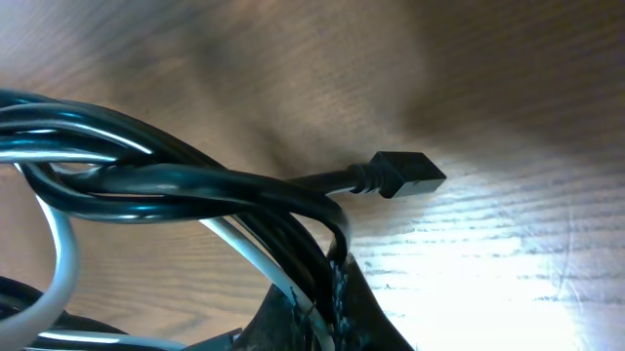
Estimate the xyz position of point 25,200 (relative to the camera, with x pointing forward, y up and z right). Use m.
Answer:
(0.385, -0.032, -0.348)

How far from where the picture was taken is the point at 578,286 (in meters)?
0.12

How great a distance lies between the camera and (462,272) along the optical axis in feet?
0.47

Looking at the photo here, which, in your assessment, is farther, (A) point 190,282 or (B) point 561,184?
(A) point 190,282

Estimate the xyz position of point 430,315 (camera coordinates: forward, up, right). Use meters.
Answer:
(0.153, -0.069, 0.058)

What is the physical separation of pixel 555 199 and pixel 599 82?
4.3 cm

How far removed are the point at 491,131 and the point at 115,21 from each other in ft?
0.86

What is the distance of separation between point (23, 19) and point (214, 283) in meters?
0.32

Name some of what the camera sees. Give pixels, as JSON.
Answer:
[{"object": "black strands", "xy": [195, 185]}, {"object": "white strand", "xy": [59, 243]}, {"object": "black plug", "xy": [405, 175]}]

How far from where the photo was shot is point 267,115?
7.10 inches

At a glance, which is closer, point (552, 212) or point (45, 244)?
point (552, 212)

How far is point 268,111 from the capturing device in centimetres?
17.9

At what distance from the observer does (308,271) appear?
79 mm

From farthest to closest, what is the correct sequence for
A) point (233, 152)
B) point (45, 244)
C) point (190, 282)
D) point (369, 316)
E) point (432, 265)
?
point (45, 244) → point (190, 282) → point (233, 152) → point (432, 265) → point (369, 316)

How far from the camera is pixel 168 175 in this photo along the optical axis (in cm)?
6.8

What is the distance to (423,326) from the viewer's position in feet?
0.51

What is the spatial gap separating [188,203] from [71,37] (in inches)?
11.60

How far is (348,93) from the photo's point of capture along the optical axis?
0.505 ft
